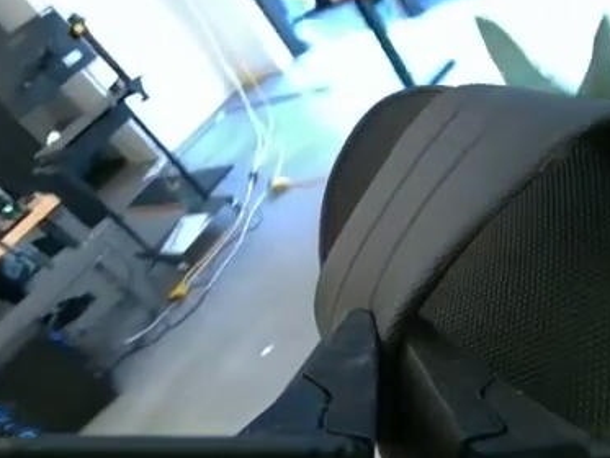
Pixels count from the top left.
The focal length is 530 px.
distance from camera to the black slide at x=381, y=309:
0.3 feet.
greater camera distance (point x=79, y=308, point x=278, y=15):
Point x=278, y=15.
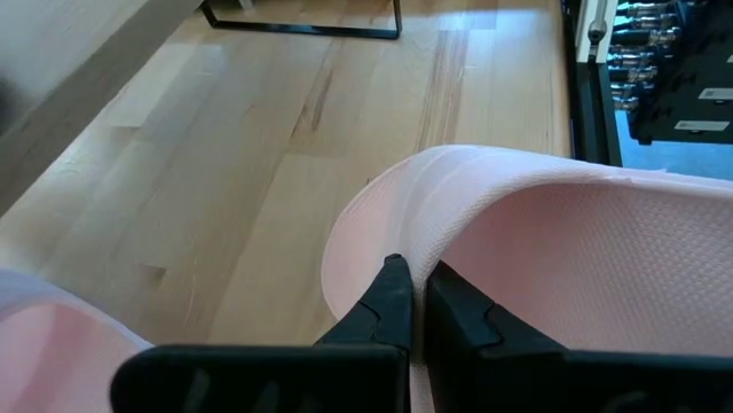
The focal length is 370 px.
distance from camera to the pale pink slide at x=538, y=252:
0.4 feet.
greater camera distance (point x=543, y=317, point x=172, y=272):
Point x=172, y=272.
